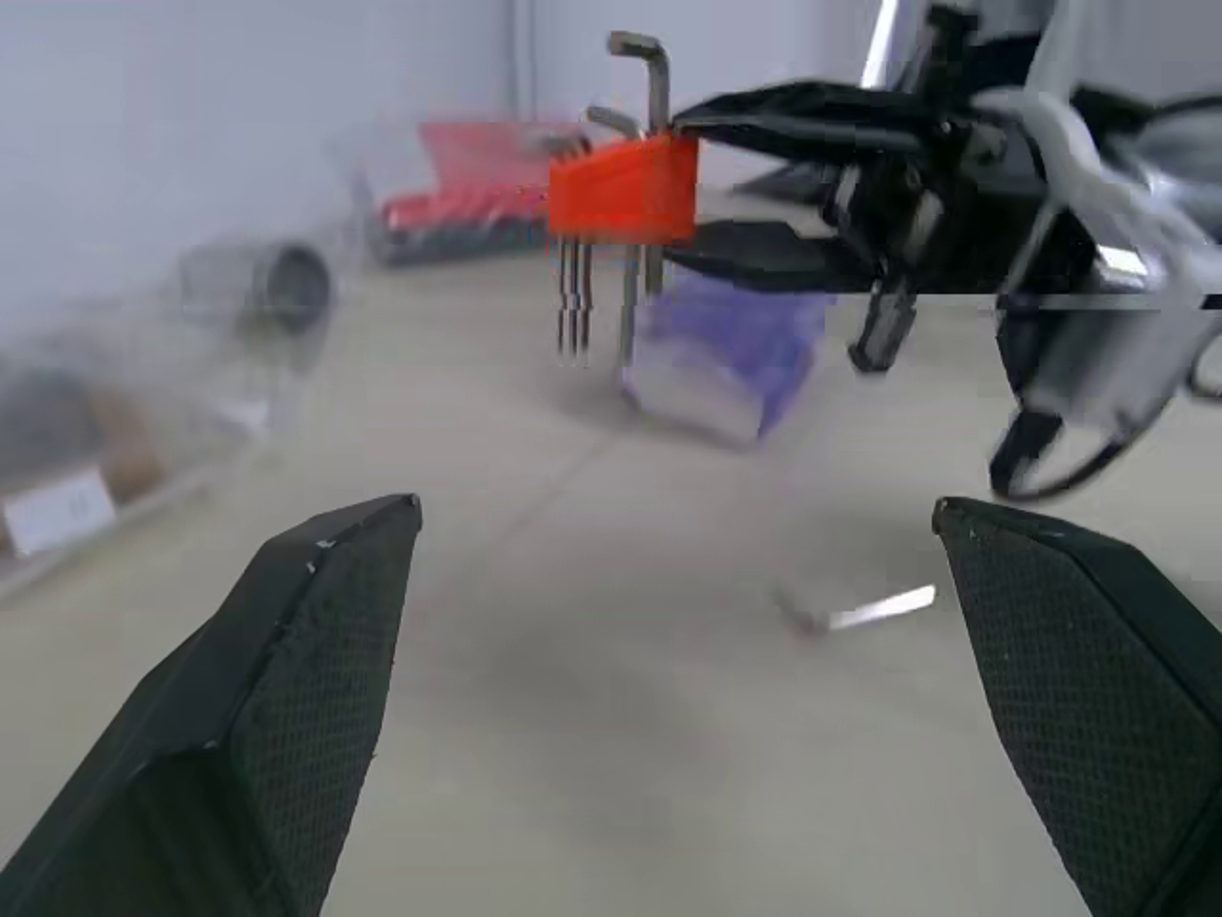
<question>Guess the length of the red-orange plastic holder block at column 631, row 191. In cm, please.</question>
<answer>close to 4.1 cm</answer>
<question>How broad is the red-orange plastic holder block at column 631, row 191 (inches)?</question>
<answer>About 1.0 in.</answer>
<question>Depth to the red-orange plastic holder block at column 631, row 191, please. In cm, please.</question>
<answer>Looks like 20.6 cm.</answer>
